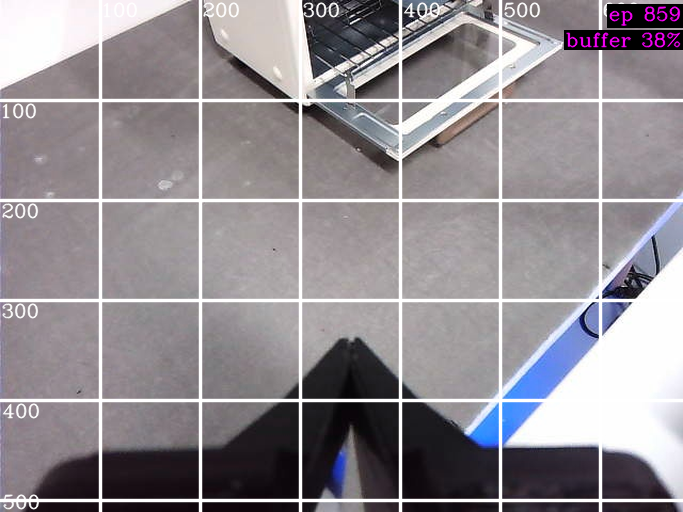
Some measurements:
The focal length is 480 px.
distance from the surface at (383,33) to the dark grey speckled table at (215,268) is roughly 17 inches
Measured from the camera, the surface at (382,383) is 4 inches away.
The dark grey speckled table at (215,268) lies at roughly 20 inches from the camera.
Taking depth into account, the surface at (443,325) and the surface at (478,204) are 6 inches apart.
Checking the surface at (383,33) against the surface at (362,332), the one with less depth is the surface at (362,332).
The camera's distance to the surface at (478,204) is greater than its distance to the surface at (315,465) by 18 inches.
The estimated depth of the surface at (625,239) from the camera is 19 inches.
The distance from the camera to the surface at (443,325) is 17 inches.
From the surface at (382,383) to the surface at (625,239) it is 18 inches.
